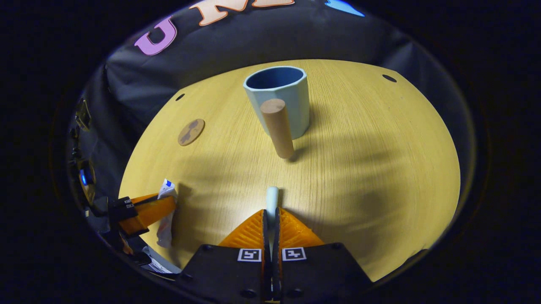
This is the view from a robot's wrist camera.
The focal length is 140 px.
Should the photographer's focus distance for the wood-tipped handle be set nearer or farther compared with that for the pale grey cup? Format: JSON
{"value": "nearer"}

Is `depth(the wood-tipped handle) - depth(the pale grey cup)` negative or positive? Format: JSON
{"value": "negative"}

